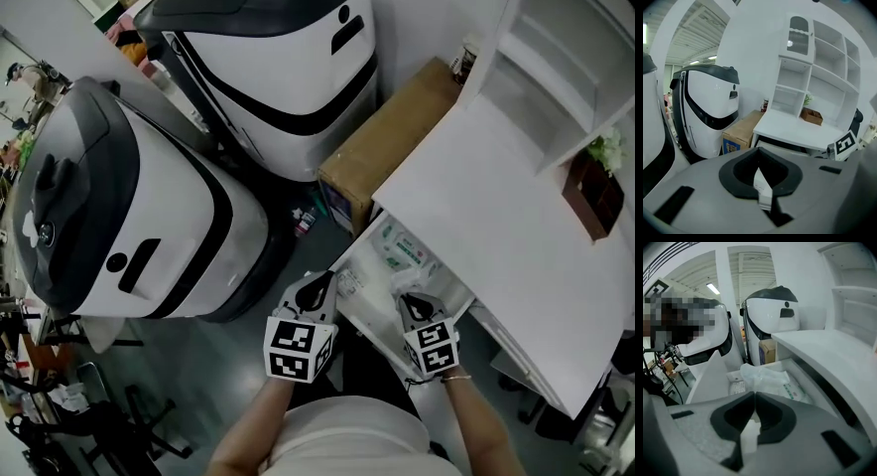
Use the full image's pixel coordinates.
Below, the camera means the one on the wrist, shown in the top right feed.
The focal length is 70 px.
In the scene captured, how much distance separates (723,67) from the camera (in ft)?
1.370

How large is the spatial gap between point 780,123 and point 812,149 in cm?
26.6

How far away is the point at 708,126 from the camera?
0.423 m

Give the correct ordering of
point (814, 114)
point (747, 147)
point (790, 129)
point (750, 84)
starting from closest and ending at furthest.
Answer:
point (747, 147) < point (790, 129) < point (814, 114) < point (750, 84)

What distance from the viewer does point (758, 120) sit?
0.572 meters

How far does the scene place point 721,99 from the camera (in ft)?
1.467

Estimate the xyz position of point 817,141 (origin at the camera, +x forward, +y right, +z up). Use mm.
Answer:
(289, 301, -131)

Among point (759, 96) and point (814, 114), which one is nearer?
point (814, 114)

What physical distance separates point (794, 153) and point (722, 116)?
56.2 cm

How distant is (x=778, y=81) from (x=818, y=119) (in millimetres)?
577

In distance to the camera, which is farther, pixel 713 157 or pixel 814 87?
pixel 814 87

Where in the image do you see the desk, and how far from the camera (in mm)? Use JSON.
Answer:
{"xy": [790, 126], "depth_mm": 412}

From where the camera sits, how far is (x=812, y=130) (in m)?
0.408

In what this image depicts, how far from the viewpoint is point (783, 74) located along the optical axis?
681 millimetres

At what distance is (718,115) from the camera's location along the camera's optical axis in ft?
1.501

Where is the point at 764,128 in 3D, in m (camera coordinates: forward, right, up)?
(0.325, 0.021, -0.056)

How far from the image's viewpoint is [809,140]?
29.1 cm

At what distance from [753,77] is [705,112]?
2.221 feet
